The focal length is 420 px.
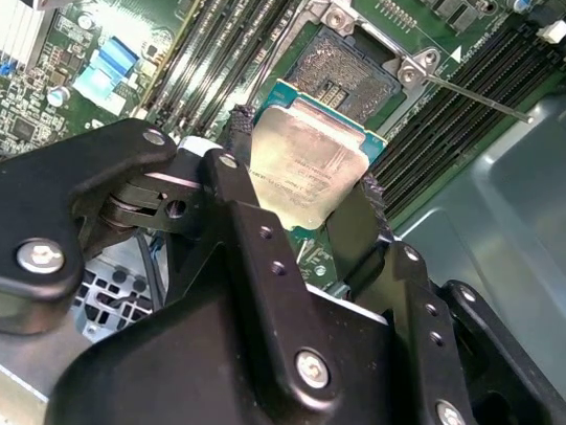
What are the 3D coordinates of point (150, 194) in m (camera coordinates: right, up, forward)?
(-0.032, 0.004, 0.099)

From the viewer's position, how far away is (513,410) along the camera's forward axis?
3.53 inches

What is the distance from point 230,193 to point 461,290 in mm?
69

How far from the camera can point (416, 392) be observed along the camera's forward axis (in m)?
0.071

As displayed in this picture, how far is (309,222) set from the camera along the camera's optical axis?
0.526 ft

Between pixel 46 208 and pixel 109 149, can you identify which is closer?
pixel 46 208

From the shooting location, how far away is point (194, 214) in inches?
4.17

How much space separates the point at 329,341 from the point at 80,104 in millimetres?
207

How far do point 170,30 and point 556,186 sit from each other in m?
0.195

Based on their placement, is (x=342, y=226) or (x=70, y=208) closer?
(x=70, y=208)

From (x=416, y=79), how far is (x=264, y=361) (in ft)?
0.600

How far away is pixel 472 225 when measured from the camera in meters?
0.221

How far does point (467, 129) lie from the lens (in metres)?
0.226

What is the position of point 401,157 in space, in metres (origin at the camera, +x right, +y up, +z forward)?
(0.066, 0.031, 0.234)

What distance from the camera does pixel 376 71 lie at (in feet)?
0.679

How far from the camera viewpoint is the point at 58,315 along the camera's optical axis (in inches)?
2.41

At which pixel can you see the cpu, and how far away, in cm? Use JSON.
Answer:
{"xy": [304, 142], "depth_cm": 14.0}

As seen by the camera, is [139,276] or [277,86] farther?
[139,276]
